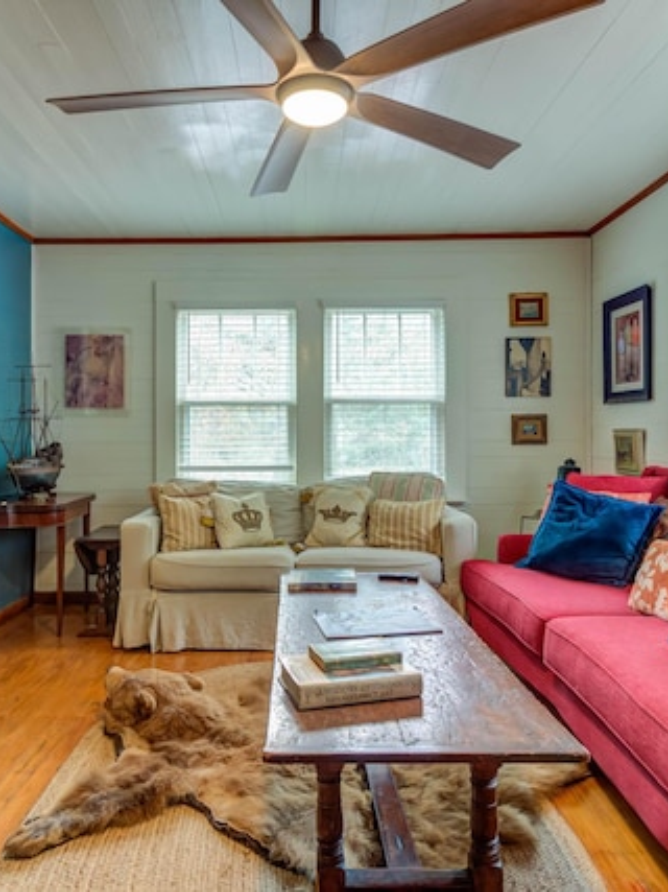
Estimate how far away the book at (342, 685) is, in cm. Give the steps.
Edge pixels: (283, 683), (420, 673)
Actual size ≈ 32.7 cm
Size in the image = √((420 − 283)² + (683 − 673)²) = 137 px
Focal length ≈ 650 px
Distance = focal length × actual size / size in the image = 650 × 32.7 / 137 = 155.1 cm
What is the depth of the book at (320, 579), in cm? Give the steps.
Edge pixels: (282, 581), (357, 581)
Actual size ≈ 31.5 cm
Size in the image = 357 − 282 = 75 px
Distance = focal length × actual size / size in the image = 650 × 31.5 / 75 = 273.0 cm
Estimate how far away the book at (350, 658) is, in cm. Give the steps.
Edge pixels: (308, 656), (403, 653)
Actual size ≈ 23.6 cm
Size in the image = √((403 − 308)² + (656 − 653)²) = 95 px
Distance = focal length × actual size / size in the image = 650 × 23.6 / 95 = 161.5 cm
